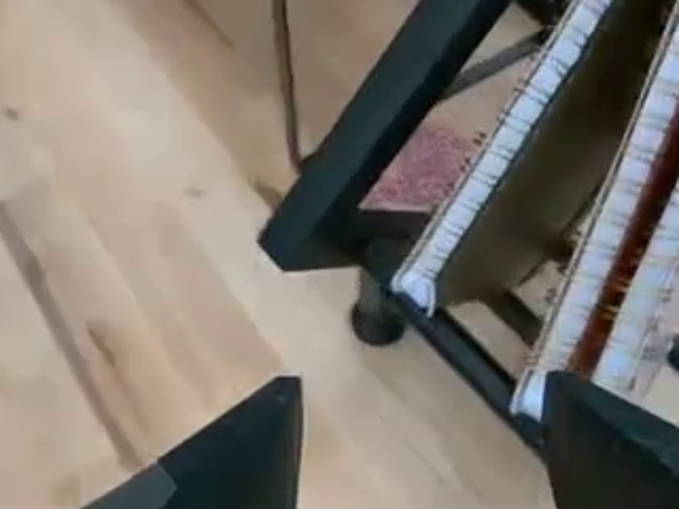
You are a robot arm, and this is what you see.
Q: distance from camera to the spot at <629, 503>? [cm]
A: I'd estimate 7.6 centimeters.
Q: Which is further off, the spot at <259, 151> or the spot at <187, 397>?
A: The spot at <259, 151>.
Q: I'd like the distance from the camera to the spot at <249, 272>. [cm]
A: It's roughly 36.7 centimeters from the lens.
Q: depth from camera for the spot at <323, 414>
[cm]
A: Close to 32.7 centimeters.
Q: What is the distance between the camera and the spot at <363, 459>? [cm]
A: The depth is 31.6 centimeters.
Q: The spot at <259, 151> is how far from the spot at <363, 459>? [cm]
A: Around 18.9 centimeters, point to point.
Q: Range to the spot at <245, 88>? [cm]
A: Maybe 43.3 centimeters.
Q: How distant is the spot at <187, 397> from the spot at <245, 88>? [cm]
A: My estimate is 20.0 centimeters.
